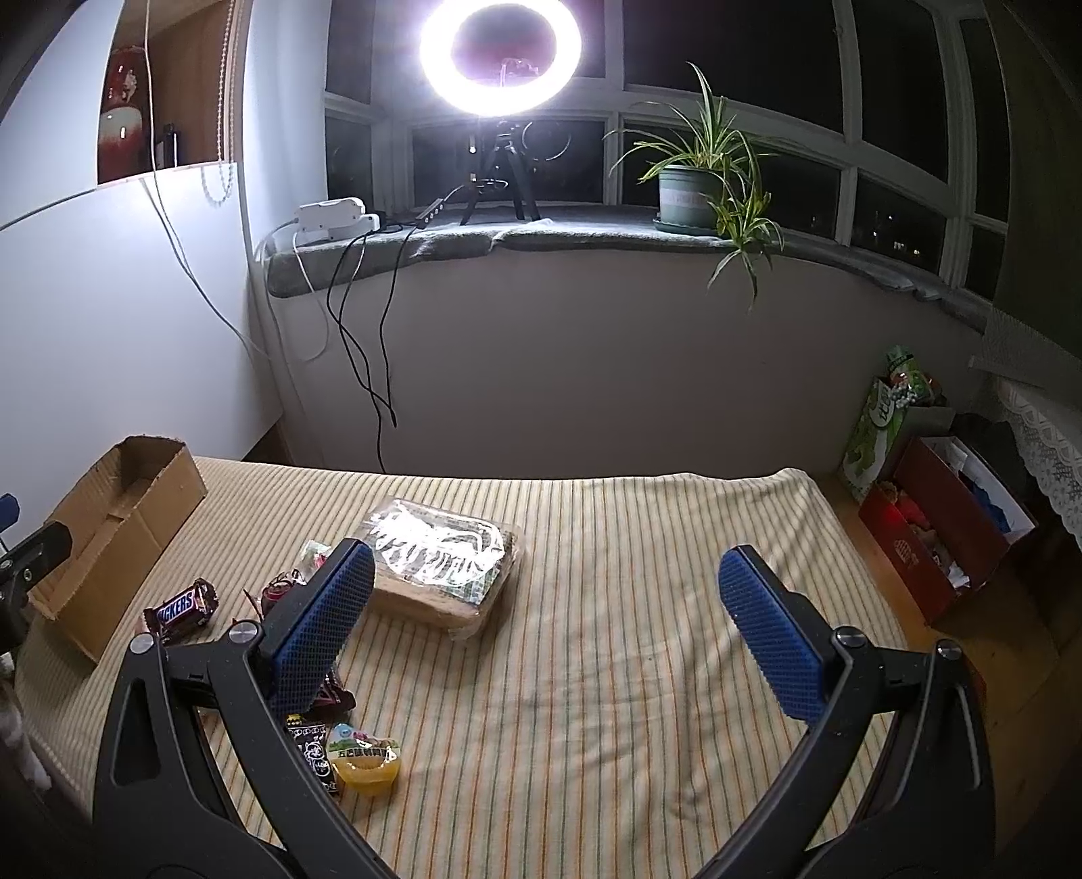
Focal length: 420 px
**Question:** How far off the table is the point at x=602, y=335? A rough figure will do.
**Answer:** 2 cm

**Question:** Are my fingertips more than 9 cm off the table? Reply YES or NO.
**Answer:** YES

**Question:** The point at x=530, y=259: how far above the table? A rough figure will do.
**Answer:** 14 cm

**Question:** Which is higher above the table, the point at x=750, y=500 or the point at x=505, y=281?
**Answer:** The point at x=505, y=281

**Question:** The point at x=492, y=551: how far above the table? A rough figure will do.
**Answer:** 3 cm

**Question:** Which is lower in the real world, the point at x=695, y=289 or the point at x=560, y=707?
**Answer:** The point at x=560, y=707

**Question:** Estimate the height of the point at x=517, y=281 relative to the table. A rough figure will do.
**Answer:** 11 cm

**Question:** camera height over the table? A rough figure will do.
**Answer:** 25 cm

